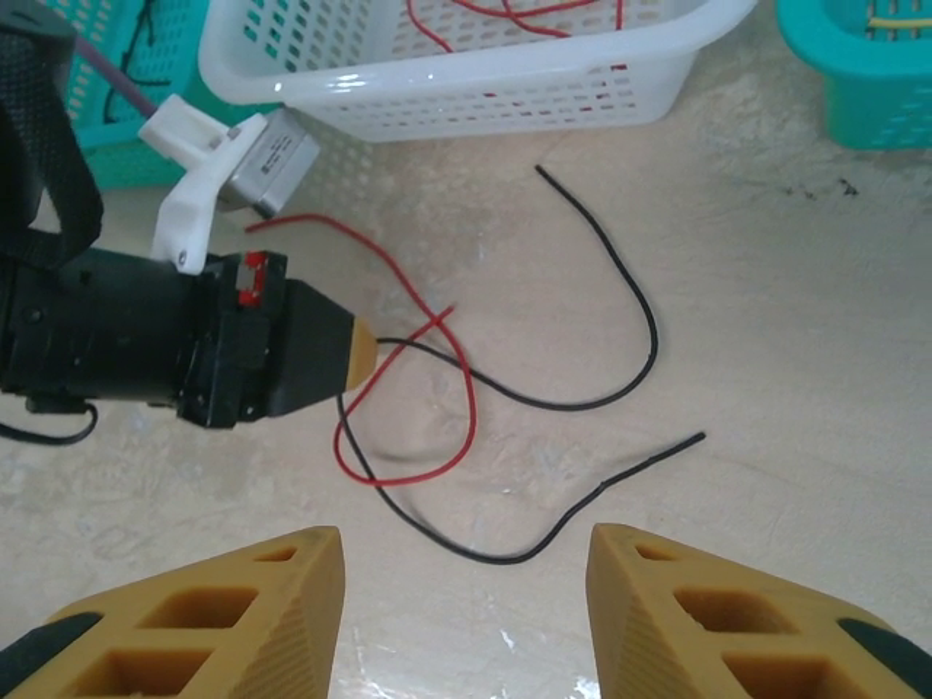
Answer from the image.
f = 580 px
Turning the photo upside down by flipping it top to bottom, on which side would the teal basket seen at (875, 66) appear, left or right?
right

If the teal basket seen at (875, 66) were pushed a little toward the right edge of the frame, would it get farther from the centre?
yes

